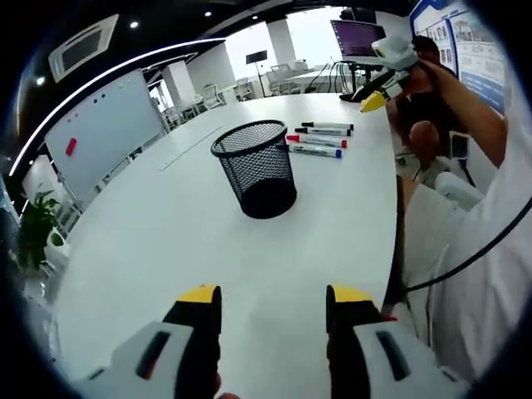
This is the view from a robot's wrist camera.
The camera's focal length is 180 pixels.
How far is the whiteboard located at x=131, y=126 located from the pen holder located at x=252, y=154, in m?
Around 1.300m
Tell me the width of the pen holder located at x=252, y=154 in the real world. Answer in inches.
Around 2.8in
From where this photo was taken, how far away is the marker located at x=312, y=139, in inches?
Around 13.1in
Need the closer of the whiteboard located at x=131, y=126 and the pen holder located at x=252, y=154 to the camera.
The pen holder
